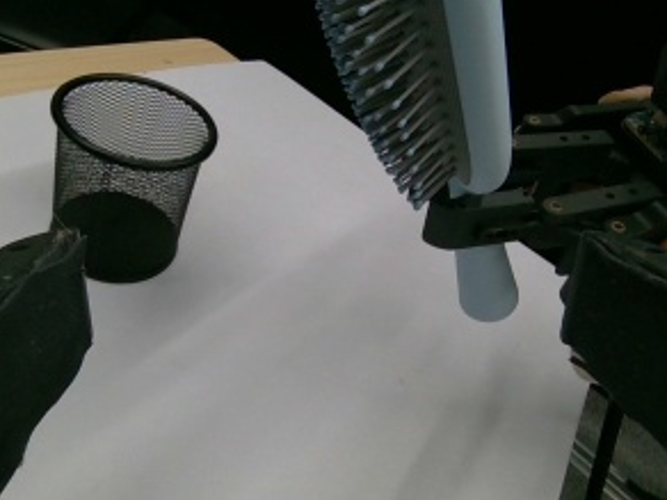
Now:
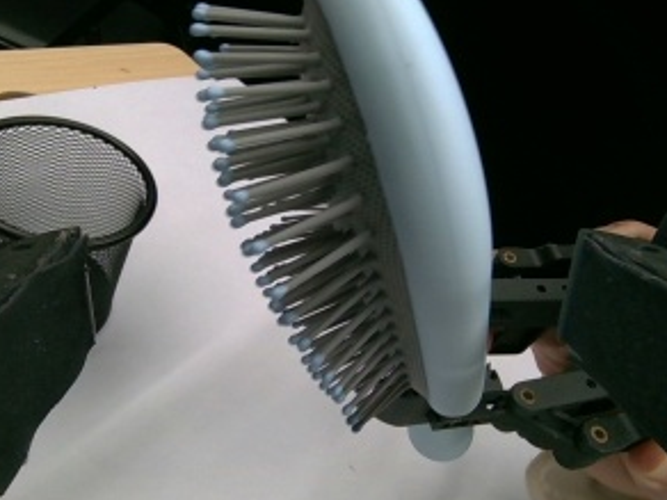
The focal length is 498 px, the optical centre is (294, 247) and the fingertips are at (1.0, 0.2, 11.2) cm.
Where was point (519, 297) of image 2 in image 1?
[545, 145]
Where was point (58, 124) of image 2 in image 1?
[129, 80]
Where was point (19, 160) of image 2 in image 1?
[99, 109]
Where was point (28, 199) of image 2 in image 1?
[111, 138]
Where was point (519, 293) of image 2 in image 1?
[545, 142]
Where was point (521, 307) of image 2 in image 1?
[547, 155]
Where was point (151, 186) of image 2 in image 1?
[212, 126]
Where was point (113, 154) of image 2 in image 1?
[176, 103]
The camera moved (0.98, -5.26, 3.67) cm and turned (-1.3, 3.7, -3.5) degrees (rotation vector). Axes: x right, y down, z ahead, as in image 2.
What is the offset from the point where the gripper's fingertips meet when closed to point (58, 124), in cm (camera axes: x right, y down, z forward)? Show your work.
In image 1: (129, 80)
Lens distortion: small
Without the rotation = (129, 80) rotated by (1.3, -3.7, 3.5) degrees = (102, 52)
Disparity in y = 52 - 124 = -72 px
Pixels from centre = 52 - 247 = -195 px
Depth = (focal length * move down - pixels from centre * move ahead) / disparity = (498 * (-5.26) - (-195) * 3.67) / (-72) = (-2619.48 - (-715.65)) / (-72) = -1903.83 / (-72) = 26.4 cm
Right of the camera = (x - centre x) * depth / focal length = (58 - 294) * 26.4 / 498 = -12.5 cm
Down from the camera = (y - centre y) * depth / focal length = (124 - 247) * 26.4 / 498 = -6.5 cm
Offset = (right, down, depth) - fingertips = (-12.5, -6.5, 26.4) - (1.0, 0.2, 11.2) = (-13.5, -6.7, 15.2) cm
If I closed now, would that point be between the fingertips? no
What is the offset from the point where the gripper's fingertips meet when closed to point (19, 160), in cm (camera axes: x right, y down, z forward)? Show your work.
In image 1: (99, 109)
Lens distortion: small
Without the rotation = (99, 109) rotated by (1.3, -3.7, 3.5) degrees = (69, 80)
Disparity in y = 80 - 160 = -80 px
Pixels from centre = 80 - 247 = -167 px
Depth = (focal length * move down - pixels from centre * move ahead) / disparity = (498 * (-5.26) - (-167) * 3.67) / (-80) = (-2619.48 - (-612.89)) / (-80) = -2006.59 / (-80) = 25.1 cm
Right of the camera = (x - centre x) * depth / focal length = (19 - 294) * 25.1 / 498 = -13.9 cm
Down from the camera = (y - centre y) * depth / focal length = (160 - 247) * 25.1 / 498 = -4.4 cm
Offset = (right, down, depth) - fingertips = (-13.9, -4.4, 25.1) - (1.0, 0.2, 11.2) = (-14.9, -4.6, 13.9) cm
If I closed now, would that point be between the fingertips? no
